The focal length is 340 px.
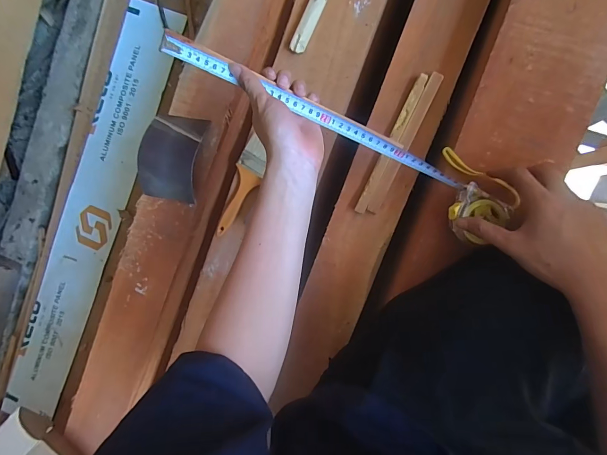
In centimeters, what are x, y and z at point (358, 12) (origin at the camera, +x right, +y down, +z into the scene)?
(9.0, -35.5, 57.0)

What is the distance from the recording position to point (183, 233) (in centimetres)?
59.9

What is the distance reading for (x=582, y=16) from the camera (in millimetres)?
428

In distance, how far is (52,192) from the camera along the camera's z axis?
1.011 metres

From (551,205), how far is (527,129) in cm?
14.8

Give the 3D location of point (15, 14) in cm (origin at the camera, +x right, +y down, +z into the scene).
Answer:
(-70.5, -52.1, 84.4)

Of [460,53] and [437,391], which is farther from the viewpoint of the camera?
[460,53]

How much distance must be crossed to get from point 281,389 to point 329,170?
367 mm

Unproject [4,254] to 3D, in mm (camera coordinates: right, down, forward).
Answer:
(-877, 78, 1011)

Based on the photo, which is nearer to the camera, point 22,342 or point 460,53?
point 460,53

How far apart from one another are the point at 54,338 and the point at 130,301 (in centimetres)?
58.0

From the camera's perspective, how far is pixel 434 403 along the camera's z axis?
333mm

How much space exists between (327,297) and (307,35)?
17.06 inches

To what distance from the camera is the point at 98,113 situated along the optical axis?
0.946 m

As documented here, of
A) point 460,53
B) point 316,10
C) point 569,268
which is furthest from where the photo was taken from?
point 316,10

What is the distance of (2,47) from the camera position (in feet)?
2.735

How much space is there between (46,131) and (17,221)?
281 millimetres

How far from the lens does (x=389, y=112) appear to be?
1.740 feet

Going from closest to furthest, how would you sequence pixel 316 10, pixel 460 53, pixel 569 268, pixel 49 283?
pixel 569 268 < pixel 460 53 < pixel 316 10 < pixel 49 283

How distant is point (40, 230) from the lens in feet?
3.300

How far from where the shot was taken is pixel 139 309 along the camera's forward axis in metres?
0.610

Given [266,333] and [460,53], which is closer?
[266,333]

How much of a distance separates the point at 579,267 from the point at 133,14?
1123mm
